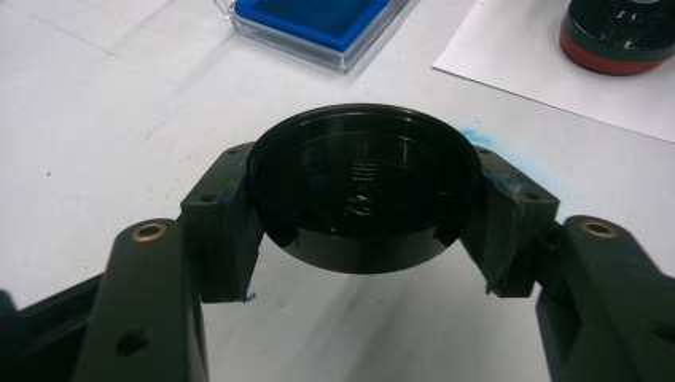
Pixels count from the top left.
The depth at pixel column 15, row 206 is 18 cm.
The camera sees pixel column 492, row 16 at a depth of 20 cm.
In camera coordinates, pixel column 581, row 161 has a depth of 15 cm.
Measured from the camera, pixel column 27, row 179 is 19 cm away.
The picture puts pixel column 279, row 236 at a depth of 8 cm.
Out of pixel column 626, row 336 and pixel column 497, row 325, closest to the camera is pixel column 626, row 336.
